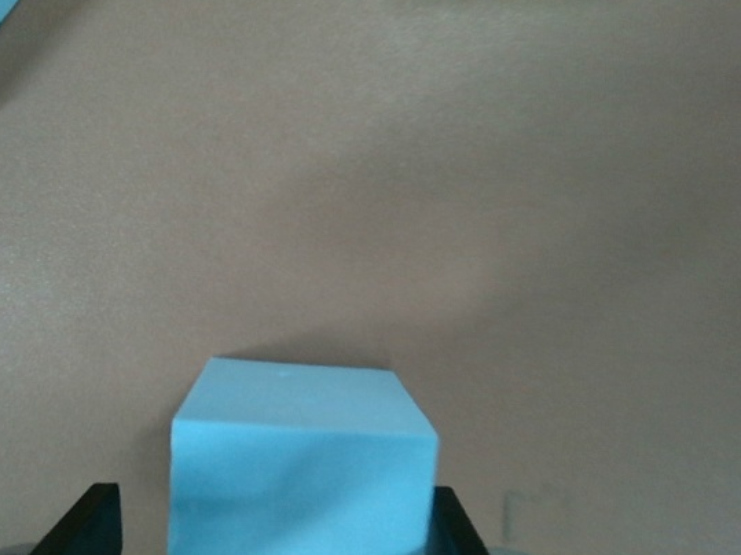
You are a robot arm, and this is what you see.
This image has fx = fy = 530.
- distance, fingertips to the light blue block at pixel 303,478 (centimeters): 5.3
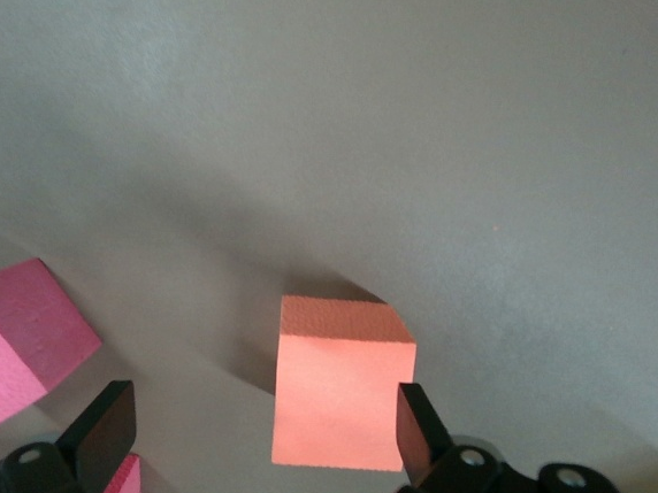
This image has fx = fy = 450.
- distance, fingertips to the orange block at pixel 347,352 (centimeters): 4.5
